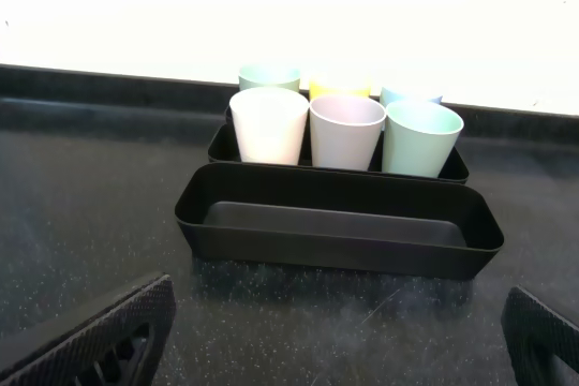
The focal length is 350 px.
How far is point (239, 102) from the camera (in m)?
0.36
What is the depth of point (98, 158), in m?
0.43
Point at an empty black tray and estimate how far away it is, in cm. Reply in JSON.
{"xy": [339, 219], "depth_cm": 36.7}
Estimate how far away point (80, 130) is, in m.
0.49
